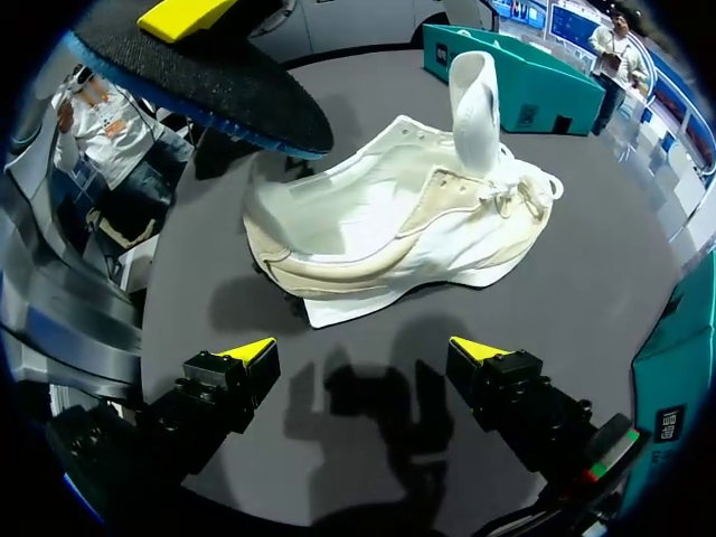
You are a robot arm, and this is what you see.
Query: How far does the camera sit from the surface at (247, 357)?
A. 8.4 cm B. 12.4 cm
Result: A
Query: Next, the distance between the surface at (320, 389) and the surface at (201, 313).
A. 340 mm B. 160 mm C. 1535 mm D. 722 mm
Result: B
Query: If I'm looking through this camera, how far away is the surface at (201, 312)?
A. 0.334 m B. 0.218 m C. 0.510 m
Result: B
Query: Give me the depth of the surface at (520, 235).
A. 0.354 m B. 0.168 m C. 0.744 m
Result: B
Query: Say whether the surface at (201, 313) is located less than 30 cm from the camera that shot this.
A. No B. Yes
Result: B
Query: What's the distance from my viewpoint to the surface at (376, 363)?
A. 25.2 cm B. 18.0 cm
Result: B
